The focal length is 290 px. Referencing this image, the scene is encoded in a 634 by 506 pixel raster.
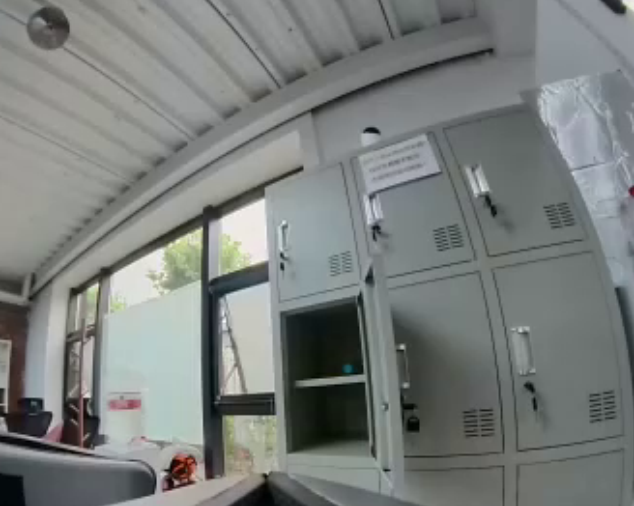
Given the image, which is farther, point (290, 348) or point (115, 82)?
point (115, 82)

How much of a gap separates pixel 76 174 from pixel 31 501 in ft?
9.002

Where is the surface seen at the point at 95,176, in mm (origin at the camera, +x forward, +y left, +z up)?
(2039, 1768, 737)

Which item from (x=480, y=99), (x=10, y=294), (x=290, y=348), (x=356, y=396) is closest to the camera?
(x=290, y=348)

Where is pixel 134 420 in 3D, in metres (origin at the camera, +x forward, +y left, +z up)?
(1.211, 1.002, -0.884)

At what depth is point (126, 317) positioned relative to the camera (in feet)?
7.908

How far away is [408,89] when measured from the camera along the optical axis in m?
1.583

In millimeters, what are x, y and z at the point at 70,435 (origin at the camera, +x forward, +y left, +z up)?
(1518, 2006, -1390)

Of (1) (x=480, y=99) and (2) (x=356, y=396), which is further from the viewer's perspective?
(1) (x=480, y=99)

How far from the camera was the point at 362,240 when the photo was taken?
0.836 m

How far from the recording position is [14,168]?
162.9cm

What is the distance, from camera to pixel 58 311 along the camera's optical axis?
282.5 centimetres

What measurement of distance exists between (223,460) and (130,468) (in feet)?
6.196

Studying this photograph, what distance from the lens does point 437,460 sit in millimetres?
536

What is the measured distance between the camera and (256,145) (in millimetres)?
1880

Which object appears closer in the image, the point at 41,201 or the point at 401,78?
the point at 401,78

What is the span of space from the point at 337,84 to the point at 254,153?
25.55 inches

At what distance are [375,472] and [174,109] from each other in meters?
2.203

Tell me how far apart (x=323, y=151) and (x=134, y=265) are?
2.237 meters

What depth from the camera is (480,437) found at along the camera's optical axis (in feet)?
1.727

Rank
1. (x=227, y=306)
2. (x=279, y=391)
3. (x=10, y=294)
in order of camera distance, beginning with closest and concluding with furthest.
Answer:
(x=279, y=391) → (x=227, y=306) → (x=10, y=294)

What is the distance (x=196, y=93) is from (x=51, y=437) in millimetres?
3281

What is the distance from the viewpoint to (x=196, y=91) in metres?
1.719
